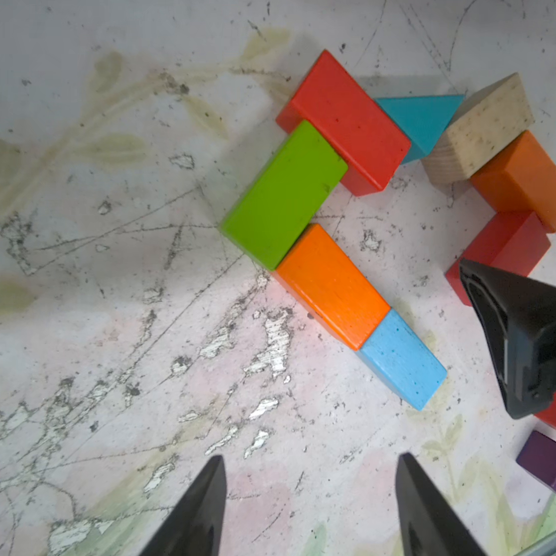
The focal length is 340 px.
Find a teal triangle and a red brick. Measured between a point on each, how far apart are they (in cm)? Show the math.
Teal triangle: pixel (421, 118), depth ≈ 17.2 cm
Red brick: pixel (339, 121), depth ≈ 15.7 cm
Offset in the image plane ≈ 4.4 cm
Depth offset = 17.2 - 15.7 = 1.5 cm
Straight-line distance = √(offset in the image plane² + depth offset²) = √(4.4² + 1.5²) = 4.6 cm
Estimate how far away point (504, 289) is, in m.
0.15
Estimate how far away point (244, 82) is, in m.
0.17
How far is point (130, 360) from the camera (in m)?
0.17
